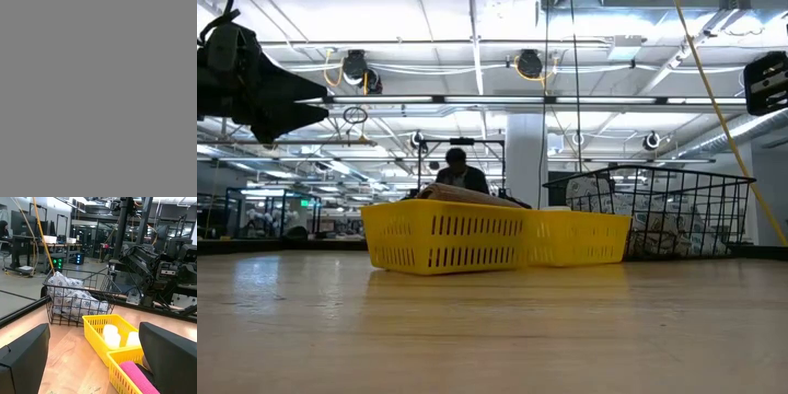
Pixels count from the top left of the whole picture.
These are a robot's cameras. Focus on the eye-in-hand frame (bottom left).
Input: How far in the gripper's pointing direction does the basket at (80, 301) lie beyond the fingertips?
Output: 0.375 meters.
